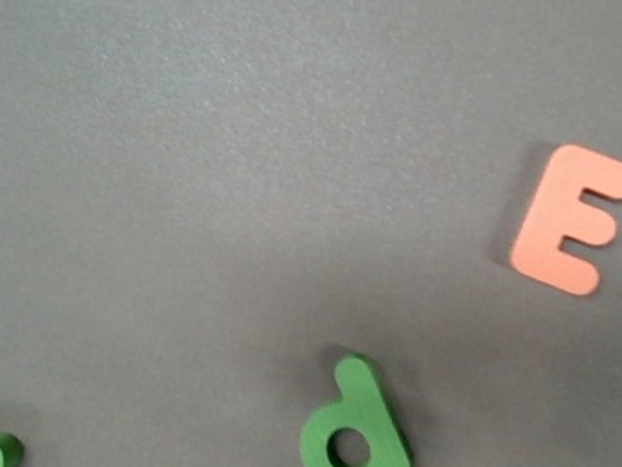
- I'd like the distance from the camera to the surface at (396, 35). Use mm. No need to be exact.
- Around 167 millimeters.
- Does the camera see the surface at (18, 22) at a greater distance than the surface at (599, 56)? True or false?
- True
- Find the depth of the surface at (367, 0). Use mm. No need to be exact.
- About 169 millimeters.
- Let me know the depth of the surface at (97, 114). Use mm. No need to be exact.
- It's 181 millimeters away.
- Find the depth of the surface at (399, 311). Use mm. No need to be exact.
- The depth is 168 millimeters.
